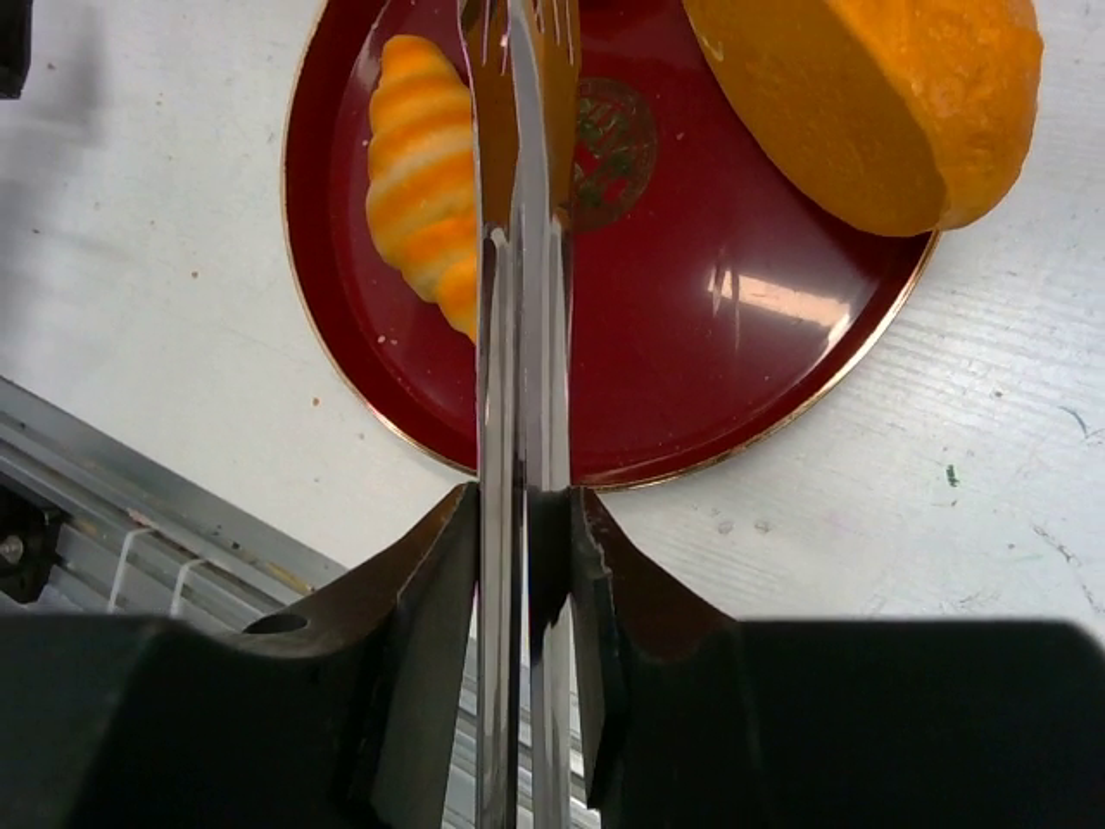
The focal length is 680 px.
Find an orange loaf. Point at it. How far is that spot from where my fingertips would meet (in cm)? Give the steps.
Where the fingertips would meet: at (524, 500), depth: about 14.9 cm
Orange loaf: at (420, 206), depth: about 28.2 cm
Ahead = object depth - fingertip depth = 28.2 - 14.9 = 13.3 cm
Right of the fingertips: about -4.9 cm
Down from the fingertips: about -10.8 cm
Total distance = sqrt(ahead^2 + right^2 + down^2) = sqrt(13.3^2 + (-4.9)^2 + (-10.8)^2) = 17.8 cm
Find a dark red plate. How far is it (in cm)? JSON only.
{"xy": [731, 301], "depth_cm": 28.4}
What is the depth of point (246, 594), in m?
0.390
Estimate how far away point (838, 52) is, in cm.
19.7
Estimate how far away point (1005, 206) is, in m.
0.251
